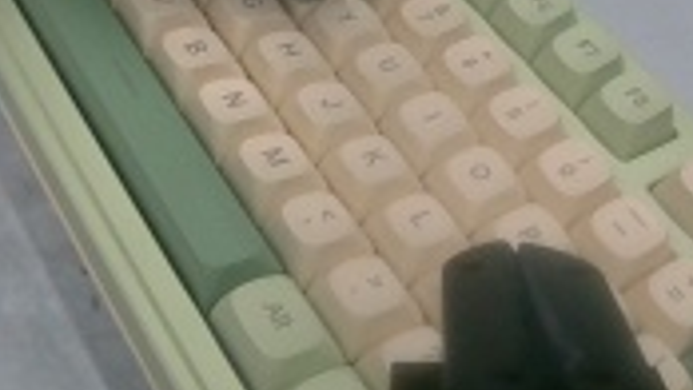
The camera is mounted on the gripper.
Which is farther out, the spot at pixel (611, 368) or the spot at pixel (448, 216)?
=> spot at pixel (448, 216)
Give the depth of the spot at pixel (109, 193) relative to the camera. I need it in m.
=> 0.189
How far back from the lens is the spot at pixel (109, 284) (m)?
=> 0.183
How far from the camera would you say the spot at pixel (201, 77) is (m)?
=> 0.205
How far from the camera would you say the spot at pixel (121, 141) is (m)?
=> 0.191
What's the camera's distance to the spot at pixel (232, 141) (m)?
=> 0.195
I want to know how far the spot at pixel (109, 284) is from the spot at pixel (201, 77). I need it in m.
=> 0.052
